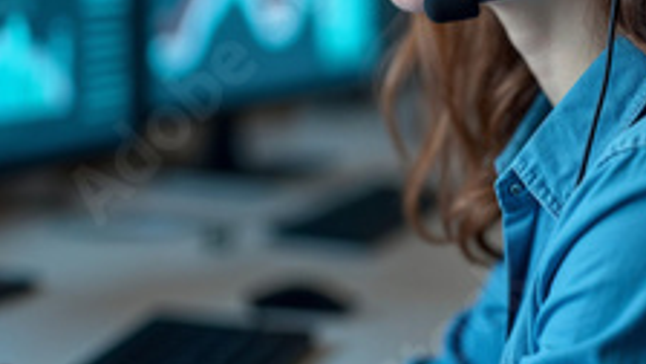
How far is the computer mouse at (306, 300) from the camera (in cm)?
142.2
